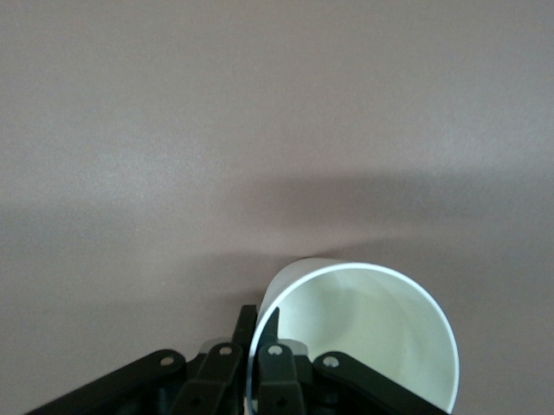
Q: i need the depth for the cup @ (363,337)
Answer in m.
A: 0.188m or so.
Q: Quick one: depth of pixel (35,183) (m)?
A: 0.195m, roughly.
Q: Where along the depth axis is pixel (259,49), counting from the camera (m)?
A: Somewhere near 0.192m.
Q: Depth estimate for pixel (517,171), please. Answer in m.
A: I'd say 0.200m.
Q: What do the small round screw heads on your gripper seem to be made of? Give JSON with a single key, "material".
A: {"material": "metal"}
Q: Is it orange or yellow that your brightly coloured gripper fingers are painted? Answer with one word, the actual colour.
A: Black
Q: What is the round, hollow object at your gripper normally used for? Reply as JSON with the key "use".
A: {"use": "holding drinks"}
